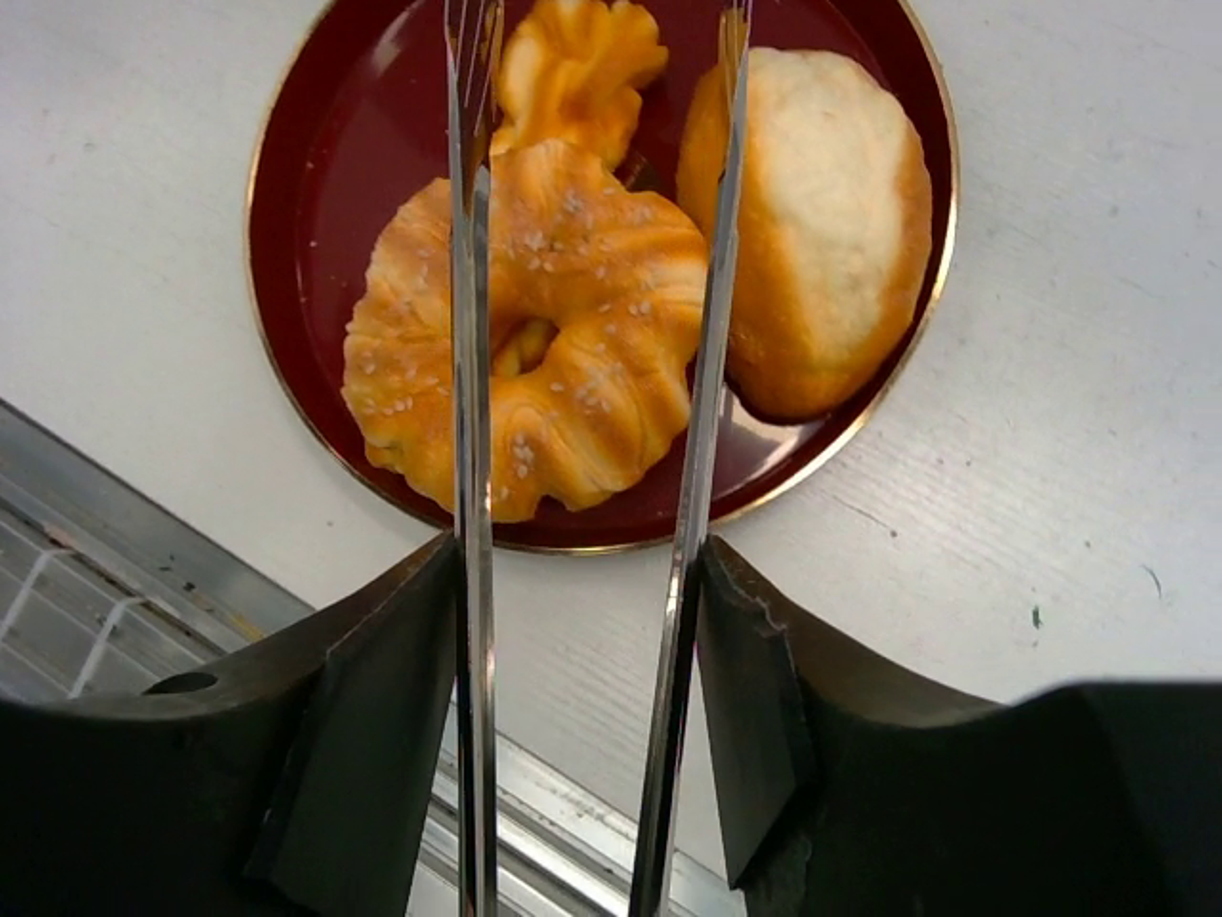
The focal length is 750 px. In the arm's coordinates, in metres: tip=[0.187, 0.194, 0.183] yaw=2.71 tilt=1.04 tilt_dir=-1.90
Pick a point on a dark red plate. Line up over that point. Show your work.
Dark red plate: at (354, 138)
Spot straight below the gripper: (667, 567)
Error right in the image: about -0.147 m
Error up in the image: about 0.203 m
Image right, in the arm's axes = (cos(yaw), sin(yaw)) = (cos(2.71), sin(2.71)) = (-0.908, 0.418)
Image up, in the arm's axes = (-sin(yaw), cos(yaw)) = (-0.418, -0.908)
Move = error right * image right + error up * image up = -0.147 * (-0.908, 0.418) + 0.203 * (-0.418, -0.908) = (0.049, -0.246) m
Target = tip + move = (0.187, 0.194) + (0.049, -0.246) = (0.236, -0.052) m
Distance to move = sqrt(0.049^2 + (-0.246)^2) = 0.251 m
Lined up already (within 0.02 m)? 0.251 >= 0.02, so no
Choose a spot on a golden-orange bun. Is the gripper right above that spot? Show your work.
Golden-orange bun: at (837, 199)
Spot straight below the gripper: (667, 567)
Error right in the image: about 0.066 m
Error up in the image: about 0.124 m
Image right, in the arm's axes = (cos(yaw), sin(yaw)) = (cos(2.71), sin(2.71)) = (-0.908, 0.418)
Image up, in the arm's axes = (-sin(yaw), cos(yaw)) = (-0.418, -0.908)
Move = error right * image right + error up * image up = 0.066 * (-0.908, 0.418) + 0.124 * (-0.418, -0.908) = (-0.112, -0.085) m
Target = tip + move = (0.187, 0.194) + (-0.112, -0.085) = (0.075, 0.109) m
Distance to move = sqrt((-0.112)^2 + (-0.085)^2) = 0.141 m
Lined up (within 0.02 m)? 0.141 >= 0.02, so no
